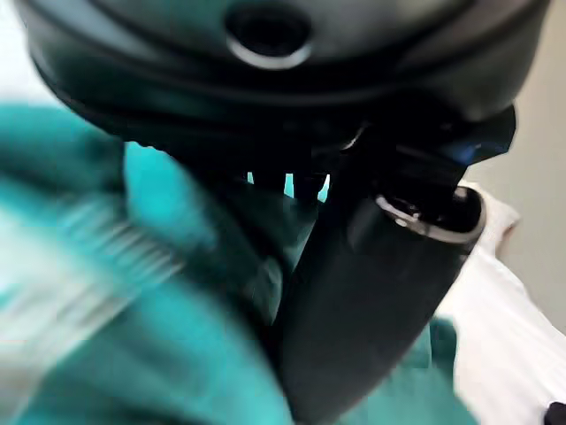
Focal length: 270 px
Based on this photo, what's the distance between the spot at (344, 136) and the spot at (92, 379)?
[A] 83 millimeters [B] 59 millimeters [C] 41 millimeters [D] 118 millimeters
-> A
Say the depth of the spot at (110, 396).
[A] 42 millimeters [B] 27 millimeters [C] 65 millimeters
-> C
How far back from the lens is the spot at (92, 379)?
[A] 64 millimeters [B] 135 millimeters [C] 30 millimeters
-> A
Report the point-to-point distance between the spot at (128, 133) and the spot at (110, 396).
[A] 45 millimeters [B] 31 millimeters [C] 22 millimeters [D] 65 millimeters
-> D
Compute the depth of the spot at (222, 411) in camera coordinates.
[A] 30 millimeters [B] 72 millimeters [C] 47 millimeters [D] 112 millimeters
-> B
